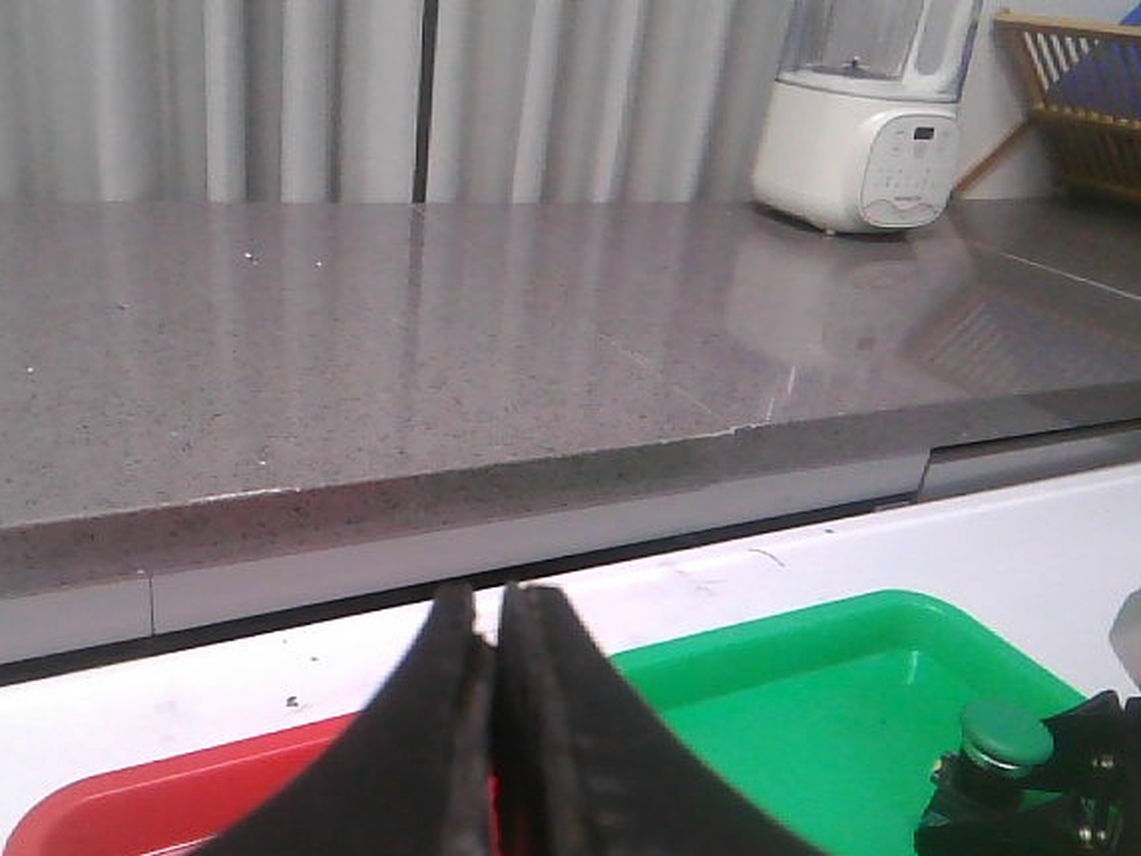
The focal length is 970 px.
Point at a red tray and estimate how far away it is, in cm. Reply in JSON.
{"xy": [168, 837], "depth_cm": 42.2}
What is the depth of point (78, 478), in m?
0.518
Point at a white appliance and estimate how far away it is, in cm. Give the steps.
Location: (863, 142)
Endpoints: (772, 99), (959, 125)
Size in the image = sqrt((959 - 772)^2 + (125 - 99)^2) = 189 px
True size: about 24.0 cm
Distance from the camera = focal length * true size / size in the image = 970 * 24.0 / 189 = 123.2 cm
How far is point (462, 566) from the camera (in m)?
0.617
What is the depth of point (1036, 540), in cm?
73.0
